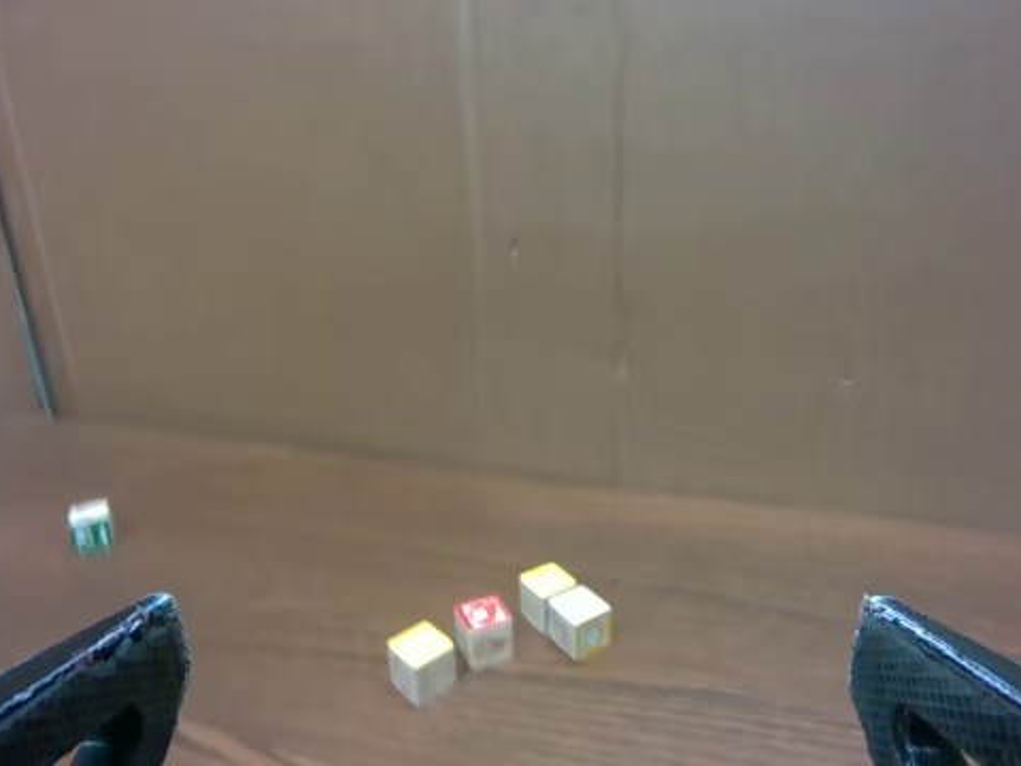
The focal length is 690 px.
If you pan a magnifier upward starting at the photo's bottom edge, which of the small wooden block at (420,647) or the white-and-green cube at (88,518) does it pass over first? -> the small wooden block
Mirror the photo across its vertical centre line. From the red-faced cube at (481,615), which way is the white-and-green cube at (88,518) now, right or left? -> right
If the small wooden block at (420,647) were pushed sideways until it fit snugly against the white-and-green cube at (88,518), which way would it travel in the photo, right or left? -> left
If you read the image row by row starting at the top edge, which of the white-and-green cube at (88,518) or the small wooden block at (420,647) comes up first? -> the white-and-green cube
